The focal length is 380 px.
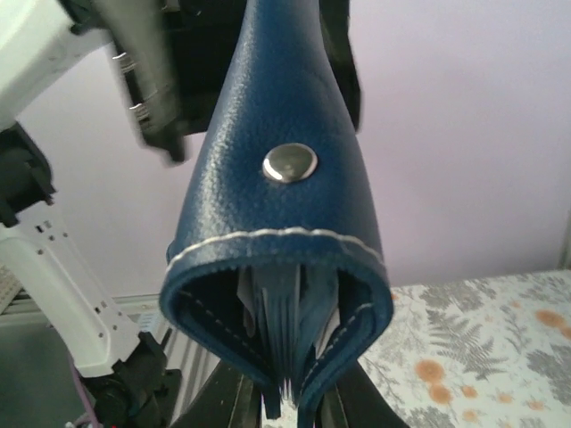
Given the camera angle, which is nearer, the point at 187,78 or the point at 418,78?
the point at 187,78

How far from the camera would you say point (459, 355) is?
22.61 inches

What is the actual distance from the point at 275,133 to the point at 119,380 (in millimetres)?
446

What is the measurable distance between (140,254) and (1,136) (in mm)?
433

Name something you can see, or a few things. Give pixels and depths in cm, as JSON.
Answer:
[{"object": "holder", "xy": [289, 107], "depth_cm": 6.6}]

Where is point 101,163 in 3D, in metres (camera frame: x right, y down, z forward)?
(-0.324, -0.089, 0.672)

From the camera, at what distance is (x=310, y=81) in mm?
72

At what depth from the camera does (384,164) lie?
2.220 feet

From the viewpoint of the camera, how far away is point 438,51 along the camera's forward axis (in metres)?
0.598

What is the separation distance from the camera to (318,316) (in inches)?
2.85

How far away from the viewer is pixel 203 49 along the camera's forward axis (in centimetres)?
16.9

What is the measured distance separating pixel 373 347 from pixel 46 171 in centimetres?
50.9

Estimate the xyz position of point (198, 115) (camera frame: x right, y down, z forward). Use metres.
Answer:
(-0.042, -0.047, 0.183)

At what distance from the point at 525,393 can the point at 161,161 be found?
25.74 inches

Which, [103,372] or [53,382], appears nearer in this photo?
[103,372]

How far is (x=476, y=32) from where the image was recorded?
58.7 centimetres

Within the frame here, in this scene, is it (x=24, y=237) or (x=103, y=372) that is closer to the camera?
(x=24, y=237)

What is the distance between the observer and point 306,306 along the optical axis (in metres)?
0.072
